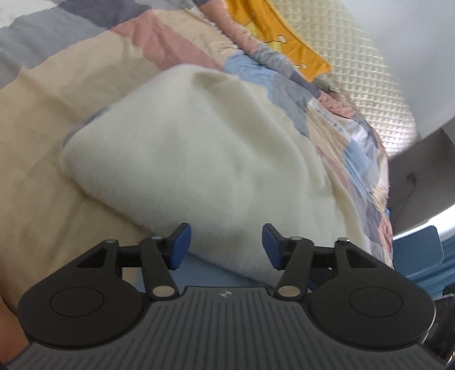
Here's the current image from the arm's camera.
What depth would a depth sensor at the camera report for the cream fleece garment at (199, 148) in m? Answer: The camera is 0.20 m from the cream fleece garment at (199, 148).
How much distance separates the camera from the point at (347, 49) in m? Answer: The point at (347, 49) sits about 0.88 m away.
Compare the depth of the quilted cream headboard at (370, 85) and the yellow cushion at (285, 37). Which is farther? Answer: The quilted cream headboard is the more distant one.
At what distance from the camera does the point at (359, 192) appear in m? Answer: Roughly 0.73 m.
